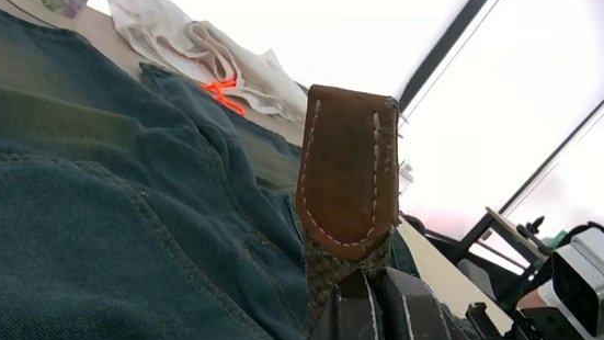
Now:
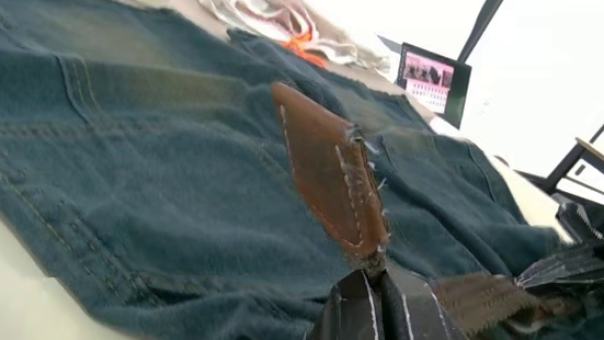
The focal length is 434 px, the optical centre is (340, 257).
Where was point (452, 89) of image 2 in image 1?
hidden
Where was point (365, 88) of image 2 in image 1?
[284, 141]
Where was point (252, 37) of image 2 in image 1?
[167, 75]
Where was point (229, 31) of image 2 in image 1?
[142, 64]
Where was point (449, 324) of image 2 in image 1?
on the gripper
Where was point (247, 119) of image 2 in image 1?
[132, 162]
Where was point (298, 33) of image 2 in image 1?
[222, 77]
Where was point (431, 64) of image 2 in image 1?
hidden
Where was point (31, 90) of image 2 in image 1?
out of view
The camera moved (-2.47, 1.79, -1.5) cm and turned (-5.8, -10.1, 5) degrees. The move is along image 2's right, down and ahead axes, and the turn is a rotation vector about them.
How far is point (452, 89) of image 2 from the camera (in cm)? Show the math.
Match in image 1: hidden, so can't triangulate
Estimated depth: about 122.0 cm
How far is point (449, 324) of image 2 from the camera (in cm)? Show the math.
Match in image 1: it moves with the camera, so can't triangulate
Estimated depth: about 7.2 cm
